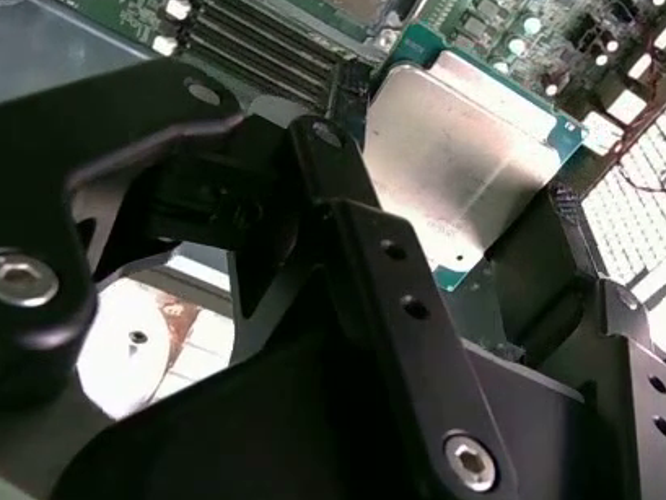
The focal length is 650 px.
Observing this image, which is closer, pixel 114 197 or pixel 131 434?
pixel 131 434

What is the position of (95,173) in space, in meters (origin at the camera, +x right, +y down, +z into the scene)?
(-0.030, -0.010, 0.087)

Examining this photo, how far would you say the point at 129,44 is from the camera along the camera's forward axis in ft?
1.13

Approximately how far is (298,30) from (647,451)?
0.968 feet

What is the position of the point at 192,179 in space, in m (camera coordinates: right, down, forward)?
(-0.023, -0.011, 0.110)

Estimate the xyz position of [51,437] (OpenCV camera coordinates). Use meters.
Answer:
(-0.029, 0.019, 0.067)

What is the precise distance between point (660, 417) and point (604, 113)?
267 millimetres

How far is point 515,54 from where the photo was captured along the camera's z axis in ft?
1.09

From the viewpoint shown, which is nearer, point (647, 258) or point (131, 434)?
point (131, 434)

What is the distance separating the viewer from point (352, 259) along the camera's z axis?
86 mm

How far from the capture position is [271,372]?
77 millimetres

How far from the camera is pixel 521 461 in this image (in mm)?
80

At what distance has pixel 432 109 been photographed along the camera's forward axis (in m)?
0.15

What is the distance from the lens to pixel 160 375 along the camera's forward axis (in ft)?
1.67

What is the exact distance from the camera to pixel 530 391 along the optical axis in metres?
0.09

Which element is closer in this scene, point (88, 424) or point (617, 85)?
point (88, 424)

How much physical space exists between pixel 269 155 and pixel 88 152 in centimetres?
3.7

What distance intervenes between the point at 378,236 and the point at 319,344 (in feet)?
0.06

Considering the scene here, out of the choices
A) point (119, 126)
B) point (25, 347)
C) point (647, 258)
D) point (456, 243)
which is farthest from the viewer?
point (647, 258)

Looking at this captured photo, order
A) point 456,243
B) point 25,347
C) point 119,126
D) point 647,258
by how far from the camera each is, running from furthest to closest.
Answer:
point 647,258
point 456,243
point 119,126
point 25,347

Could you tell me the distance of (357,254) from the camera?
87 mm

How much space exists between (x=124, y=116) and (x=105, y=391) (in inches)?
16.44

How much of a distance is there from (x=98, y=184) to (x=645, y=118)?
29.9 centimetres
